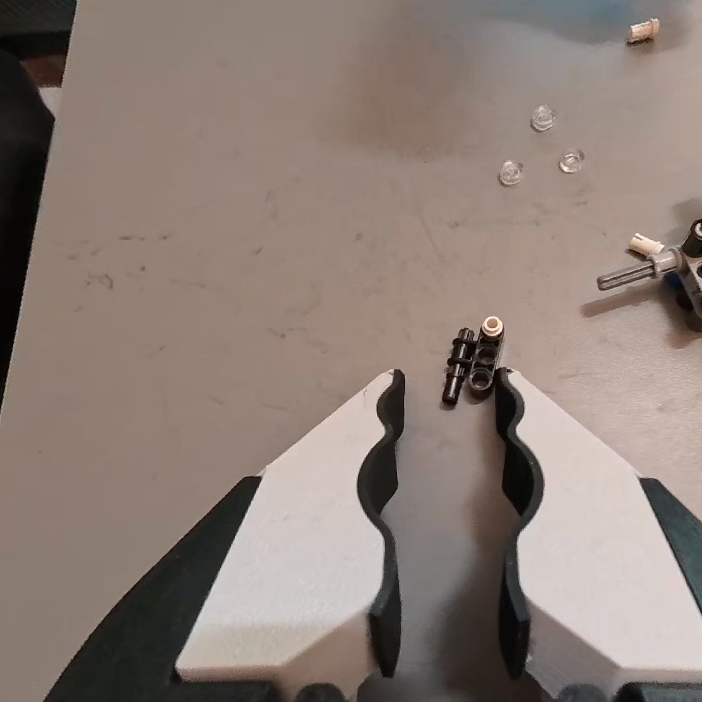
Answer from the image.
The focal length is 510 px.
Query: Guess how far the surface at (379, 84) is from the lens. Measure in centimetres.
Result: 21.3
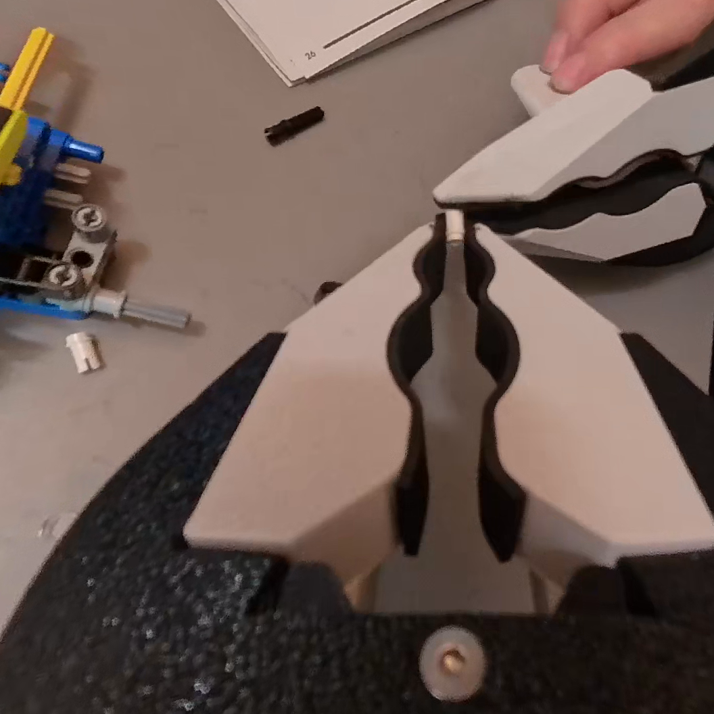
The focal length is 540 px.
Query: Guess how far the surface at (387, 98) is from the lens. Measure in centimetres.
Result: 20.7
